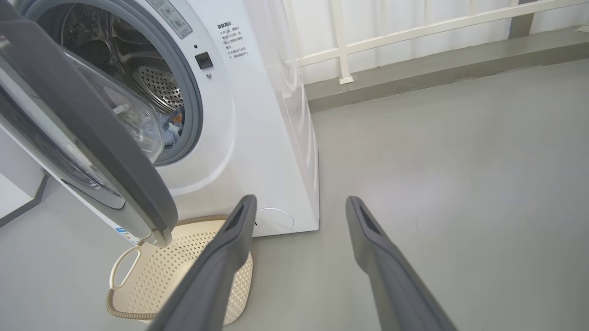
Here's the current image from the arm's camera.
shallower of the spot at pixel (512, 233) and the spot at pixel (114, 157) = spot at pixel (114, 157)
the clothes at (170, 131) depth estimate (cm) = 47
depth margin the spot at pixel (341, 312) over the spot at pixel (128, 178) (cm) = 21
